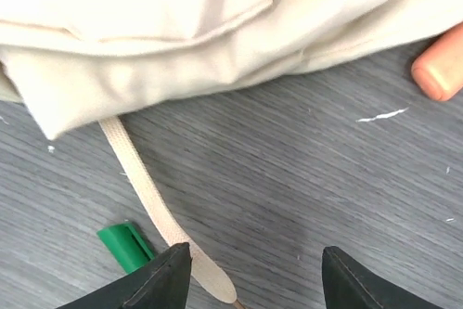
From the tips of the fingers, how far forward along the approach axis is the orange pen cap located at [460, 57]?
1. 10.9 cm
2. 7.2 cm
2. 7.2 cm
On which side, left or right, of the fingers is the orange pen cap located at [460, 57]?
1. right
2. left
1. right
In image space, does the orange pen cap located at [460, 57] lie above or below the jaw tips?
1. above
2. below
1. above
